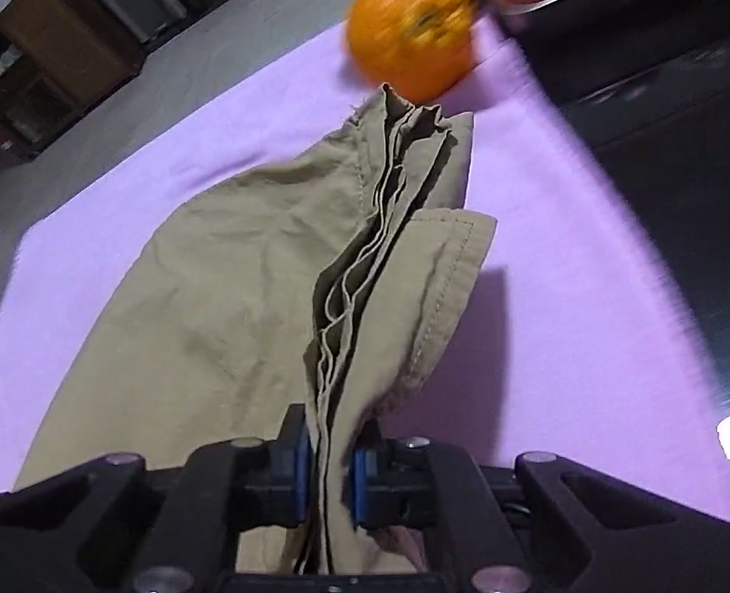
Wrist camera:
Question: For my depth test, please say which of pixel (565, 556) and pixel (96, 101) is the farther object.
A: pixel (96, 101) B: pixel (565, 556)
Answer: A

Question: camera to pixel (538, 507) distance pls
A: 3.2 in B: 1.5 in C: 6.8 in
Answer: A

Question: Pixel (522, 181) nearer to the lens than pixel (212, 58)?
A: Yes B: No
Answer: A

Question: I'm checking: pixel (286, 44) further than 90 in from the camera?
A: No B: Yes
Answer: A

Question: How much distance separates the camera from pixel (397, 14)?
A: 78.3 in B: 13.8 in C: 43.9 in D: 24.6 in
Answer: B

